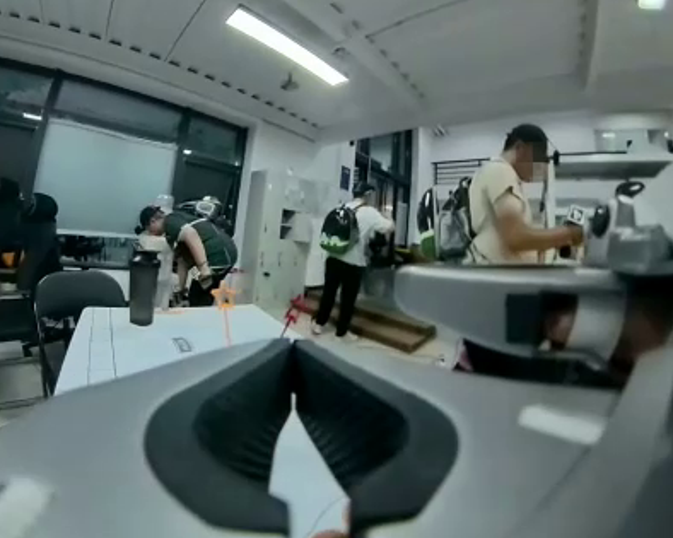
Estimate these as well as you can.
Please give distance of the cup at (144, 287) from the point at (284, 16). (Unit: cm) Around 231.3 centimetres
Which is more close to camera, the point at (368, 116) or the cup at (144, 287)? The cup at (144, 287)
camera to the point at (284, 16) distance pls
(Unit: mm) Around 1457 millimetres
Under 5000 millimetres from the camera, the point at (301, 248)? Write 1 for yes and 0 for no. 1
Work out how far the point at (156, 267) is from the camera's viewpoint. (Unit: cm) Around 61.1 centimetres
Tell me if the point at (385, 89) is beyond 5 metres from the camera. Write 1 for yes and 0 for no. 0
